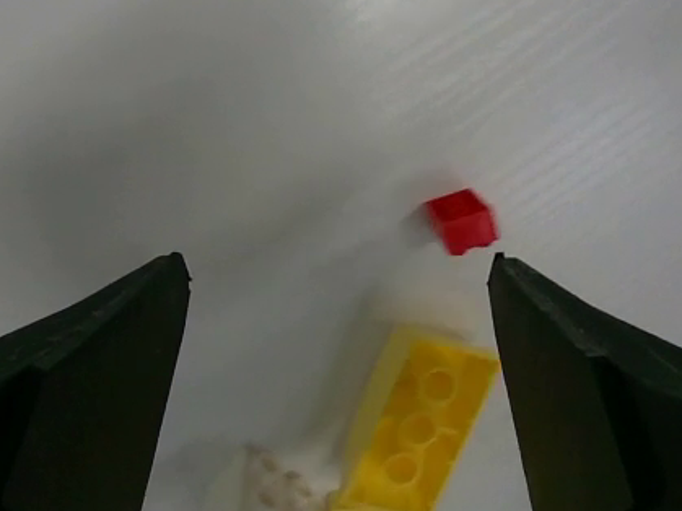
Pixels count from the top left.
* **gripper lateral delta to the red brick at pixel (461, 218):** Right 3.5 cm.
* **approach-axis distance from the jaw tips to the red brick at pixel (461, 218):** 2.9 cm.
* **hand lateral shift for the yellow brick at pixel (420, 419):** Right 2.4 cm.
